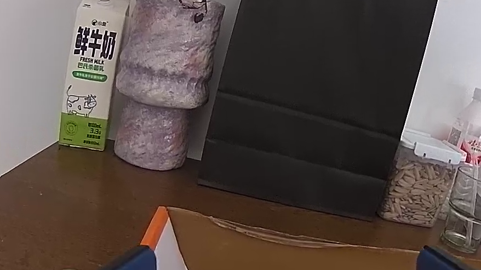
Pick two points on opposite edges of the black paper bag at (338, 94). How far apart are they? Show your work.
Actual span ≈ 24.8 cm
Opposite edges: (225, 63), (407, 113)
Span in pixels = √((407 - 225)² + (113 - 63)²) = 189 px
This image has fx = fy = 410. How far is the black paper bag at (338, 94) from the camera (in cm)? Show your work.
Distance from the camera = focal length · actual span / span in pixels = 410 · 24.8 / 189 = 53.8 cm
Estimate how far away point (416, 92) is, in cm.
64.6
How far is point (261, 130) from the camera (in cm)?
53.3
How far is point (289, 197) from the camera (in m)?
0.56
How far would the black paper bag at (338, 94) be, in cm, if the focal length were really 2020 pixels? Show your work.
Distance from the camera = focal length · actual span / span in pixels = 2020 · 24.8 / 189 = 265.1 cm
